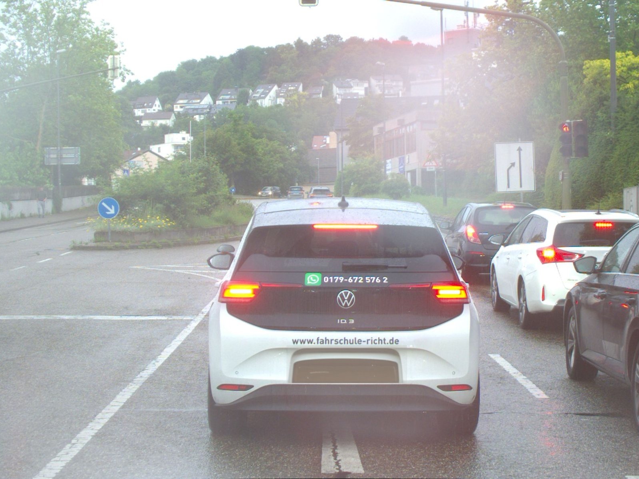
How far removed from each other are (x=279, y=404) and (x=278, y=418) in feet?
0.28

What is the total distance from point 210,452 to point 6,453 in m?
1.24

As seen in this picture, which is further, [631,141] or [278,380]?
[631,141]

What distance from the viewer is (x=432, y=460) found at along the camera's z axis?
828cm

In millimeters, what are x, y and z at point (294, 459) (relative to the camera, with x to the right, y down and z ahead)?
(-150, 1315, 8227)

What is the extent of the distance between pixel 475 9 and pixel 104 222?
13743 millimetres

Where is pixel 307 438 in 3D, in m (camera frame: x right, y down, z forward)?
(-0.07, 1.20, 8.31)

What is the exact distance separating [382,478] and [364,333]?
34.8 inches

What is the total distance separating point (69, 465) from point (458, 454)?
92.2 inches

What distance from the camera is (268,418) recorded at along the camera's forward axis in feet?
27.2

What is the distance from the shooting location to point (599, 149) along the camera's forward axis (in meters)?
31.5

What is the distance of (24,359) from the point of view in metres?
13.4

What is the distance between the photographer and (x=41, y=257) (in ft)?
111

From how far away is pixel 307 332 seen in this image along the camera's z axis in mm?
8356

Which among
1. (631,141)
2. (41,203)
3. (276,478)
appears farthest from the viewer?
(41,203)

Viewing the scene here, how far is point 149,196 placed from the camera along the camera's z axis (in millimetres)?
40736

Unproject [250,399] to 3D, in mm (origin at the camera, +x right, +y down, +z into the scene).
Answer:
(-422, 973, 8375)

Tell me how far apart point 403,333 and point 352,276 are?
467 mm

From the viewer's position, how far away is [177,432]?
9092 millimetres

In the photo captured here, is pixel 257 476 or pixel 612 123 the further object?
pixel 612 123

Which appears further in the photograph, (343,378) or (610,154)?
(610,154)

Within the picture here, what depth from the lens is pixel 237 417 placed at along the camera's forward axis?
8.26 metres

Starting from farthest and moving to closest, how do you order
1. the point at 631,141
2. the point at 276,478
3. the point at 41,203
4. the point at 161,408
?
1. the point at 41,203
2. the point at 631,141
3. the point at 161,408
4. the point at 276,478
